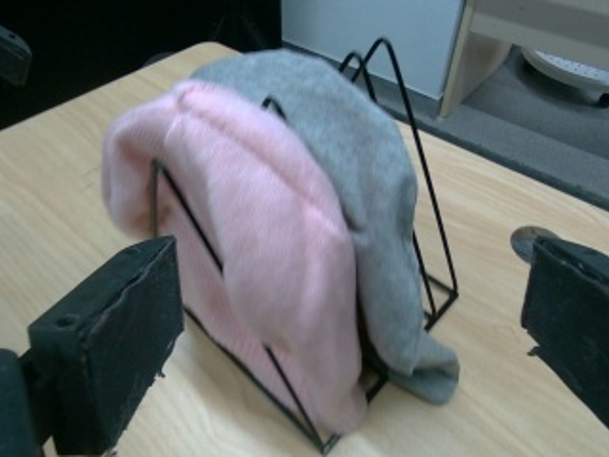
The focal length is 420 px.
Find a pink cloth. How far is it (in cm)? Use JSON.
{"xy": [252, 179], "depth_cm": 16.7}
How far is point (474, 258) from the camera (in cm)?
35.7
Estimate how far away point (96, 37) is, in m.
1.246
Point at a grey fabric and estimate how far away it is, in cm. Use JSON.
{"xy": [347, 130], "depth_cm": 19.7}
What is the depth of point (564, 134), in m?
1.449
